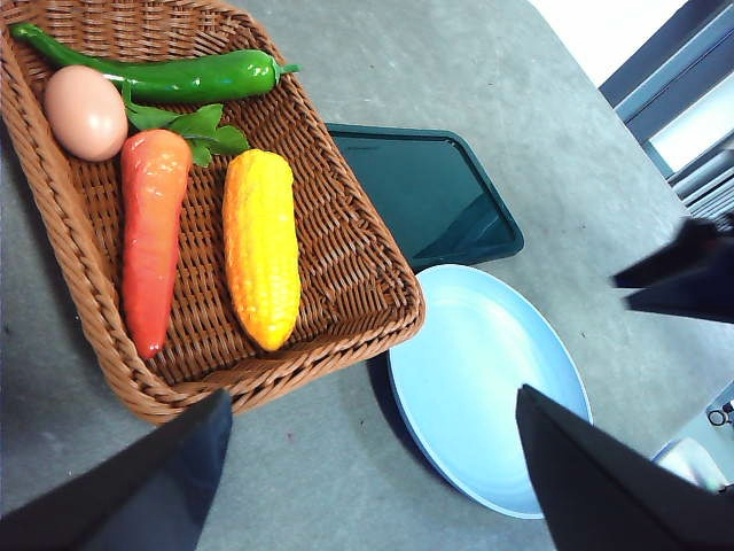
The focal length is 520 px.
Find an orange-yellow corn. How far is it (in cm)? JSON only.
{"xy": [260, 246], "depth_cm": 30.9}
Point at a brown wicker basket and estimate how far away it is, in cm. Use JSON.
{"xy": [362, 307], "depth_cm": 35.8}
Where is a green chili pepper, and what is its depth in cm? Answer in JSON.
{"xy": [241, 74], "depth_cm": 37.4}
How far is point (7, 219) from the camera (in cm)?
29.4
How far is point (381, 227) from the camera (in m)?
0.358
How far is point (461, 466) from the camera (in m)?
0.367
